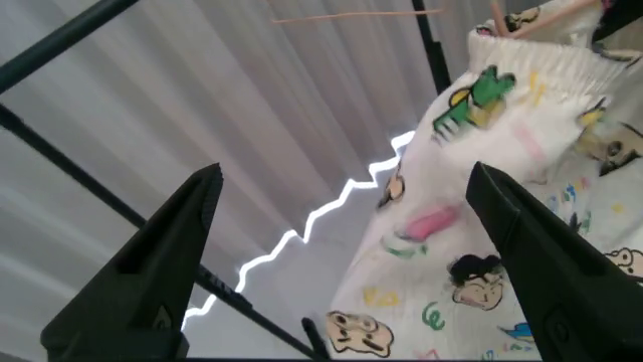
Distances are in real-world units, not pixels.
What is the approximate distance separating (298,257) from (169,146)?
719 millimetres

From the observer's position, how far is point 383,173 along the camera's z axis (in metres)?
1.596

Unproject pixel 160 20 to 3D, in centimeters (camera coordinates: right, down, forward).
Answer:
(-47.2, -49.5, 97.1)

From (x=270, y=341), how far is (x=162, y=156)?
2.686 ft

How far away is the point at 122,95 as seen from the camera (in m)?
1.033

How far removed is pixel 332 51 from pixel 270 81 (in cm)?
27.8

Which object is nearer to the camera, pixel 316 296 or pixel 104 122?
pixel 104 122

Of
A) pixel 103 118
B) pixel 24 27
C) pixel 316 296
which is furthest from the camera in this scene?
pixel 316 296

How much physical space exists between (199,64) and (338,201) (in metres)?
0.860

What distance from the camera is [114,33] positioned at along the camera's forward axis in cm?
93.5

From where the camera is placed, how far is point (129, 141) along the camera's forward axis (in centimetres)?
111.4

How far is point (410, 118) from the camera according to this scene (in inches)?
64.49

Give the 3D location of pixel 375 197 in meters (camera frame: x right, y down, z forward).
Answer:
(0.273, 0.063, 1.511)

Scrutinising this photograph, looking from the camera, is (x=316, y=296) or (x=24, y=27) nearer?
(x=24, y=27)

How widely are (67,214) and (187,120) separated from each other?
1.752 ft

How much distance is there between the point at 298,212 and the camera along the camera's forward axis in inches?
64.32

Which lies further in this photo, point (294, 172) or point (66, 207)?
point (294, 172)

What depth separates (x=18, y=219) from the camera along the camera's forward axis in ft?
3.515

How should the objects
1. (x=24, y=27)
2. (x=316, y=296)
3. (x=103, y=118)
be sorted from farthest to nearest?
(x=316, y=296), (x=103, y=118), (x=24, y=27)

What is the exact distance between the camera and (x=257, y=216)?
154.5 cm

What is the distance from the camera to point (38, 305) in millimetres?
1238

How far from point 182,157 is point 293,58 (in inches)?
22.26

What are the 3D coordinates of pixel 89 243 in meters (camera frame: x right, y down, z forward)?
(-0.862, 0.227, 1.225)
